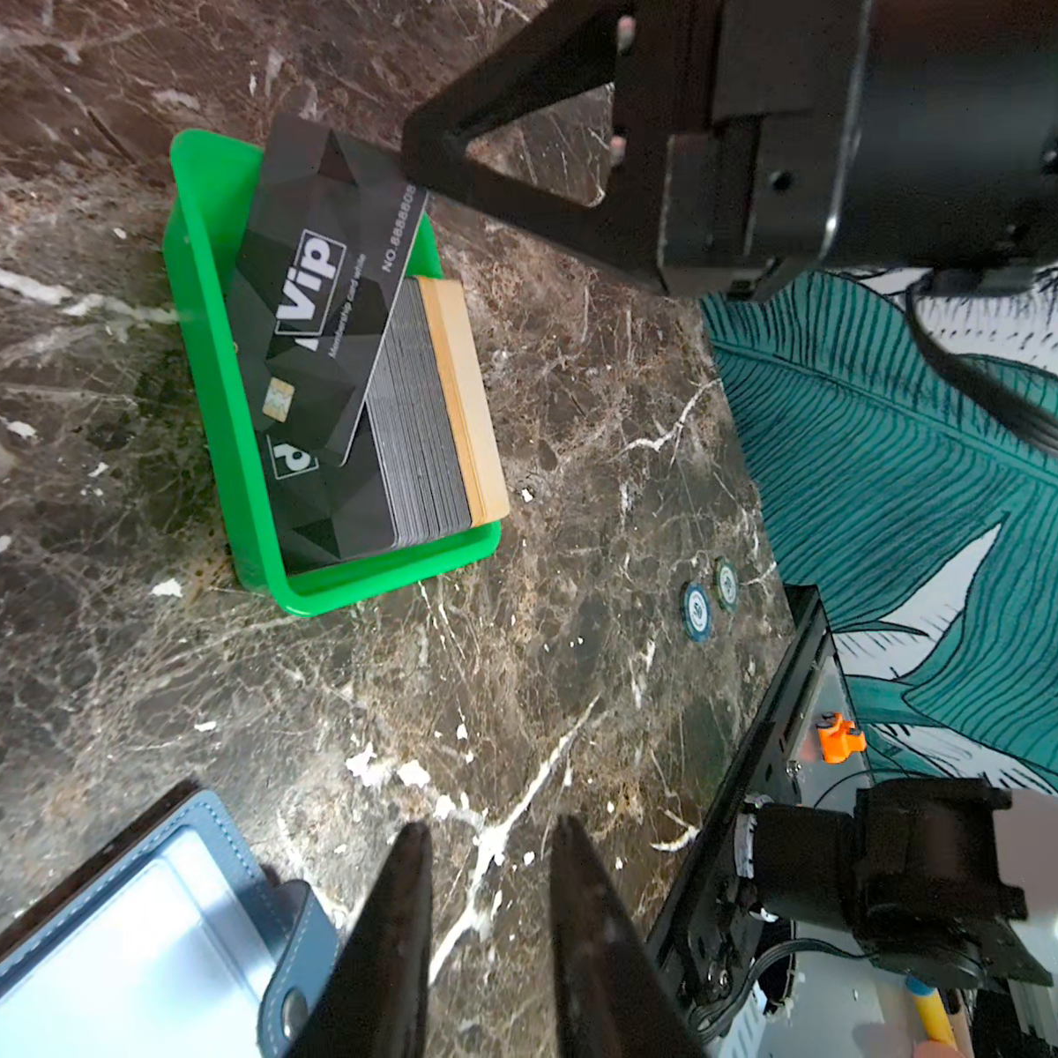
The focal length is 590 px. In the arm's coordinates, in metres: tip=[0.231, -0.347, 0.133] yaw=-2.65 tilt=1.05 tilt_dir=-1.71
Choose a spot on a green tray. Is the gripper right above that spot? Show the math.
Green tray: at (218, 167)
Going straight down, the gripper lands at: (194, 796)
Error right in the picture ≈ -0.030 m (measured in the arm's xy plane; from this camera angle, the point appears right of the landing spot)
Error up in the picture ≈ 0.161 m
Picture right, in the arm's axes = (cos(yaw), sin(yaw)) = (cos(-2.65), sin(-2.65)) = (-0.882, -0.472)
Picture up, in the arm's axes = (-sin(yaw), cos(yaw)) = (0.472, -0.882)
Move = error right · picture right + error up · picture up = -0.030 · (-0.882, -0.472) + 0.161 · (0.472, -0.882) = (0.102, -0.128) m
Goal = tip + move = (0.231, -0.347) + (0.102, -0.128) = (0.333, -0.475) m
Distance to move = √(0.102² + (-0.128)²) = 0.164 m
Lined up (within 0.02 m)? 0.164 ≥ 0.02, so no
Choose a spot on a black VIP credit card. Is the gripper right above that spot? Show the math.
Black VIP credit card: at (336, 207)
Going straight down, the gripper lands at: (194, 796)
Error right in the picture ≈ -0.006 m (measured in the arm's xy plane; from this camera angle, the point appears right of the landing spot)
Error up in the picture ≈ 0.148 m
Picture right, in the arm's axes = (cos(yaw), sin(yaw)) = (cos(-2.65), sin(-2.65)) = (-0.882, -0.472)
Picture up, in the arm's axes = (-sin(yaw), cos(yaw)) = (0.472, -0.882)
Move = error right · picture right + error up · picture up = -0.006 · (-0.882, -0.472) + 0.148 · (0.472, -0.882) = (0.075, -0.128) m
Goal = tip + move = (0.231, -0.347) + (0.075, -0.128) = (0.306, -0.475) m
Distance to move = √(0.075² + (-0.128)²) = 0.148 m
Lined up (within 0.02 m)? 0.148 ≥ 0.02, so no
